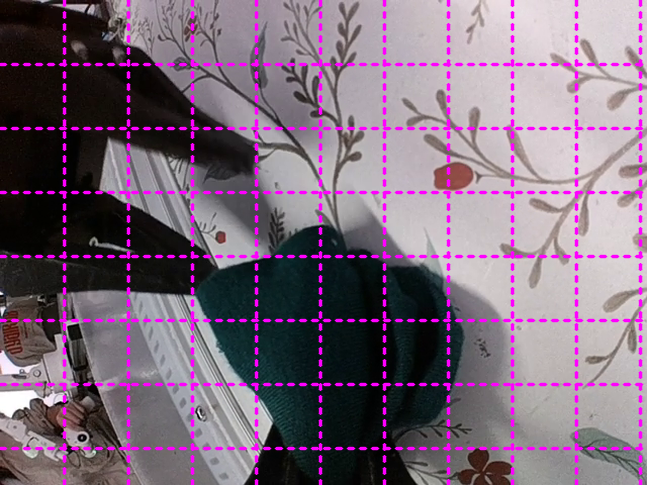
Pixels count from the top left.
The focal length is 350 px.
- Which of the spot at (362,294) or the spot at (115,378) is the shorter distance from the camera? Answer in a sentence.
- In the comparison between the spot at (362,294) and the spot at (115,378), the closer to the camera is the spot at (362,294).
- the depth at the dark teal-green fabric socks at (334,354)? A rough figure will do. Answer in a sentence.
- The camera is separated from the dark teal-green fabric socks at (334,354) by 69 millimeters.
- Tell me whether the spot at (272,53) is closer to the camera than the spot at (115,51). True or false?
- False
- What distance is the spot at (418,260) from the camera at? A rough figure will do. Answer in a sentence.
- Seen from the camera, the spot at (418,260) lies at a depth of 89 millimeters.
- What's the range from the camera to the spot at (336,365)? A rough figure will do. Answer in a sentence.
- Measured from the camera, the spot at (336,365) is 68 millimeters away.
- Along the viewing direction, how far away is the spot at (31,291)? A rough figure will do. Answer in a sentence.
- The z-distance from the camera to the spot at (31,291) is 84 millimeters.
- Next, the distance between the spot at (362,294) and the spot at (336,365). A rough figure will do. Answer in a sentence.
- A string stretched from the spot at (362,294) to the spot at (336,365) would measure 20 millimeters.
